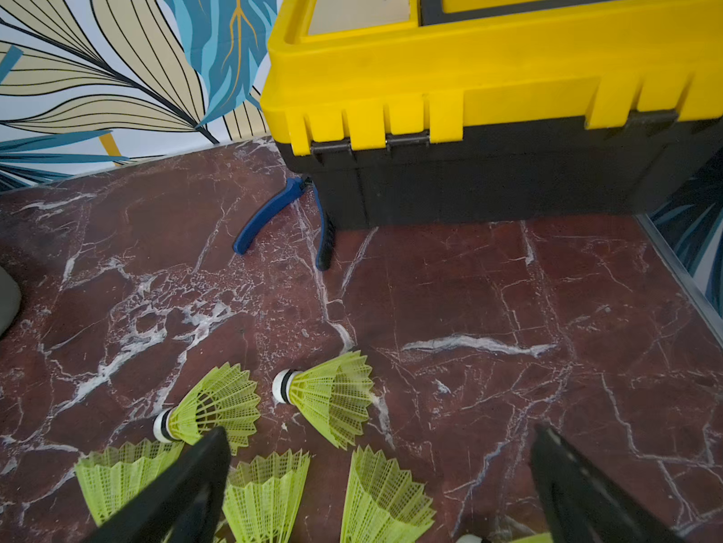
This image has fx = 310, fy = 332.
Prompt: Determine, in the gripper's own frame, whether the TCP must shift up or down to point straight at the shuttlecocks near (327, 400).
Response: It's down.

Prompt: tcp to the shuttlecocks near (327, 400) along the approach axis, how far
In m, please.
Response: The shuttlecocks near (327, 400) is 0.085 m ahead.

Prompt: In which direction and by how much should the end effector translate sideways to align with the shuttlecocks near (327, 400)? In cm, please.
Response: Probably 3.6 cm left.

